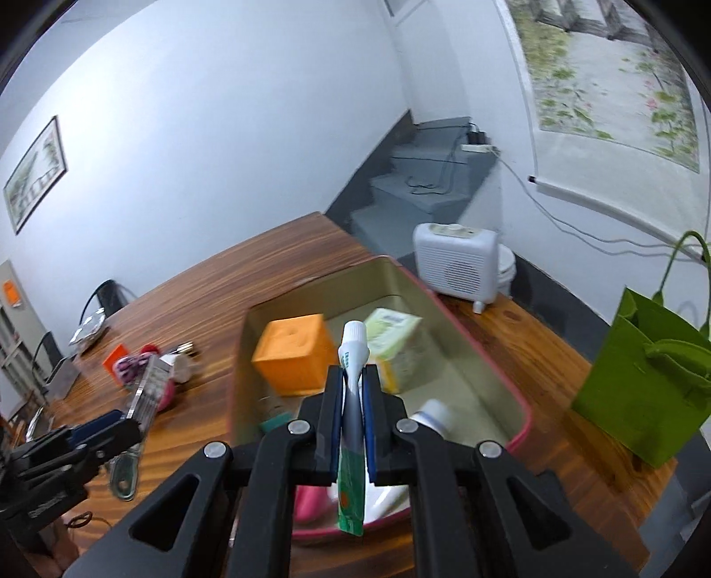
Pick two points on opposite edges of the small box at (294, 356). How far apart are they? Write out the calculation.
Actual size ≈ 7.3 cm
Endpoints: (288, 318), (300, 395)
Size in the image = √((300 − 288)² + (395 − 318)²) = 78 px
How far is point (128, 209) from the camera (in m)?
1.454
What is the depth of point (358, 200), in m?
1.912
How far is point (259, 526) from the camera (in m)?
0.039
